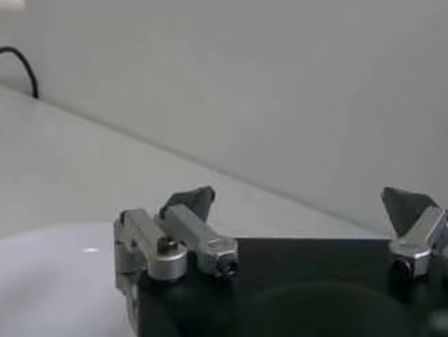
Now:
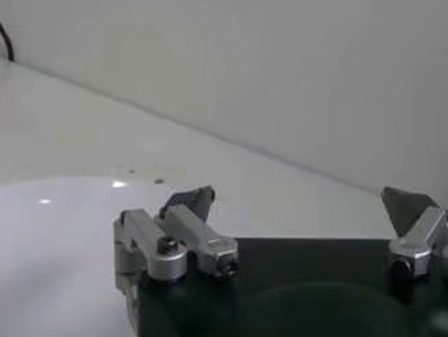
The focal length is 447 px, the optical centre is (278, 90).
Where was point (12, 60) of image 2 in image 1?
[37, 97]
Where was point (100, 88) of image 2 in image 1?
[123, 125]
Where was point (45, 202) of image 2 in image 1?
[74, 248]
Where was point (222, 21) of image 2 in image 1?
[247, 59]
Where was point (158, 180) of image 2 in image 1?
hidden
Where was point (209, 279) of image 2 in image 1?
on the gripper
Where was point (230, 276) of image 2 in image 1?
on the gripper
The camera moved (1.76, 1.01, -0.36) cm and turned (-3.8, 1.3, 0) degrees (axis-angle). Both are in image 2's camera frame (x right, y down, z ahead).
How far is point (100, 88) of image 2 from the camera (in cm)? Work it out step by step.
Match in image 1: (123, 125)
Lens distortion: small
Corrected for the turn = (123, 125) rotated by (3.8, -1.3, 0) degrees = (112, 95)
Disparity in x = 112 - 100 = 12 px
Pixels from centre = 112 - 278 = -166 px
Depth = (focal length * move right - pixels from centre * move ahead) / disparity = (447 * 1.76 - (-166) * (-0.36)) / 12 = (786.72 - 59.76) / 12 = 726.96 / 12 = 60.6 cm
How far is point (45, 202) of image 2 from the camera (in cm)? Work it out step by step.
Match in image 1: (74, 248)
Lens distortion: small
Corrected for the turn = (74, 248) rotated by (3.8, -1.3, 0) degrees = (66, 217)
Disparity in x = 66 - 45 = 21 px
Pixels from centre = 66 - 278 = -212 px
Depth = (focal length * move right - pixels from centre * move ahead) / disparity = (447 * 1.76 - (-212) * (-0.36)) / 21 = (786.72 - 76.32) / 21 = 710.4 / 21 = 33.8 cm
